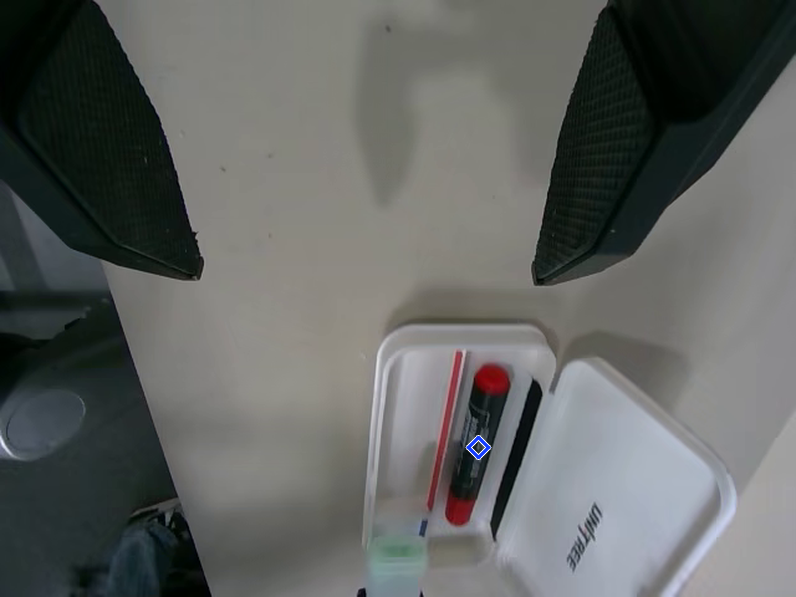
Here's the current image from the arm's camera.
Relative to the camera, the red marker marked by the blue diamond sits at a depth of 0.26 m.
